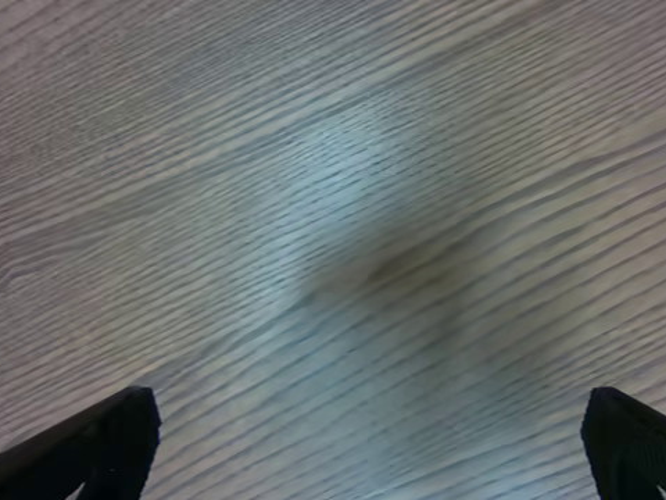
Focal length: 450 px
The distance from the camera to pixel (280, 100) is 24.5 centimetres.
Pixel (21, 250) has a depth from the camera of 26.6 centimetres.
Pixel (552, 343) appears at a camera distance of 24.0 centimetres.
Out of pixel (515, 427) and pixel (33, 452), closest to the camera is pixel (33, 452).
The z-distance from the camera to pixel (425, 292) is 24.5 centimetres.
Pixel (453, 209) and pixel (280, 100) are 11.0 centimetres apart.
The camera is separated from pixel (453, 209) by 24.0 centimetres.
